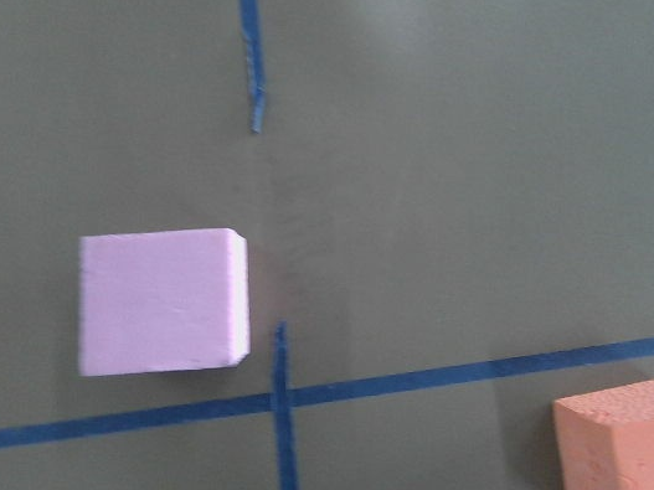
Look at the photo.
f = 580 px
| depth of the spot at pixel (325, 419) | 30.6 cm |
| the spot at pixel (539, 354) depth (from camera) | 31.4 cm |
| camera depth of the spot at pixel (4, 282) | 30.4 cm |
| lens-to-spot at pixel (449, 109) distance | 32.4 cm |
| camera-to-spot at pixel (152, 145) distance | 31.4 cm |
| depth to the spot at pixel (128, 83) | 31.6 cm |
| the spot at pixel (469, 190) distance from lens | 32.0 cm |
